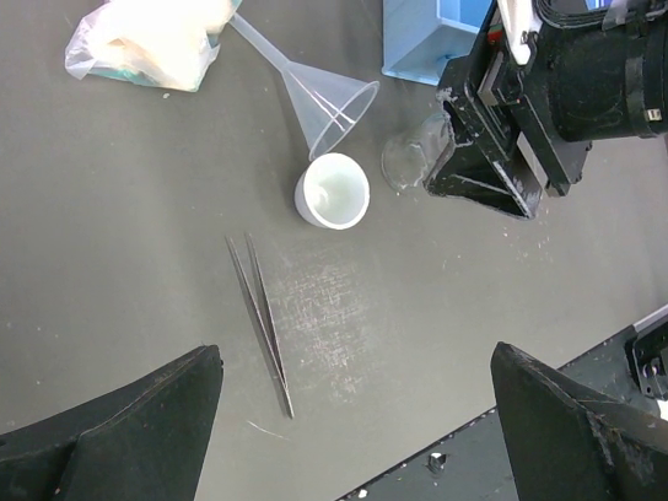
<question>Looking at the image, how far left or right of the fingertips is the plastic bag near (161, 43) in m? Reply in plain English.</question>
<answer>For the fingers to line up with the plastic bag near (161, 43), the hand should shift 0.102m left.</answer>
<question>How far are the pincers' tips from the small white cup near (333, 190) in m? Reply in plain English.</question>
<answer>The small white cup near (333, 190) is located 0.190m from the end effector's fingertips.</answer>
<question>What's nearer the fingertips, the light-blue bin near (425, 31) or the funnel near (329, 101)? Reply in plain English.</question>
<answer>Comparing distances from the fingertips to the light-blue bin near (425, 31) and to the funnel near (329, 101), the shorter one belongs to the funnel.</answer>
<question>How far must you still advance to be level with the plastic bag near (161, 43) in m? Reply in plain English.</question>
<answer>Looking down the gripper's axis, the fingertips are behind the plastic bag near (161, 43) by 0.178m.</answer>
